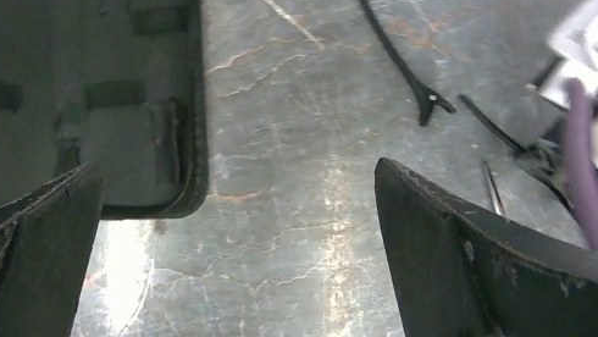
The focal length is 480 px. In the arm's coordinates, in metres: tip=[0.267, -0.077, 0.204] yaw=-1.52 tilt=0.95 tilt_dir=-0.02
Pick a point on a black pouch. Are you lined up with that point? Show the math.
Black pouch: pixel (50, 26)
Going straight down, the gripper lands at: (215, 158)
Error right in the image ≈ -0.114 m
Error up in the image ≈ 0.092 m
Image right, in the arm's axes = (cos(yaw), sin(yaw)) = (cos(-1.52), sin(-1.52)) = (0.051, -0.999)
Image up, in the arm's axes = (-sin(yaw), cos(yaw)) = (0.999, 0.051)
Move = error right × image right + error up × image up = -0.114 × (0.051, -0.999) + 0.092 × (0.999, 0.051) = (0.086, 0.119) m
Target = tip + move = (0.267, -0.077) + (0.086, 0.119) = (0.353, 0.042) m
Distance to move = √(0.086² + 0.119²) = 0.147 m
Lined up (within 0.02 m)? 0.147 ≥ 0.02, so no
